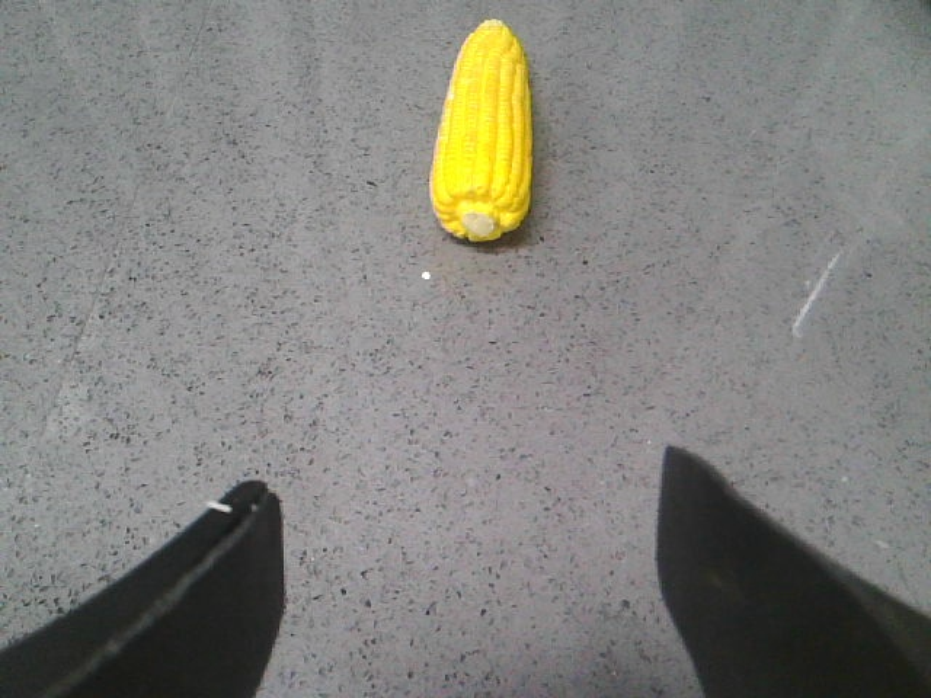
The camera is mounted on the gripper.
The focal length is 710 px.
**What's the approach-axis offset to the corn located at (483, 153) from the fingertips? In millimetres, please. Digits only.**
263

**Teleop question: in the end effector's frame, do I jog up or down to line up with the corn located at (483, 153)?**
up

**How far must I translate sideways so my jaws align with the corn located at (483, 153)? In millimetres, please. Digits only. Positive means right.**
6

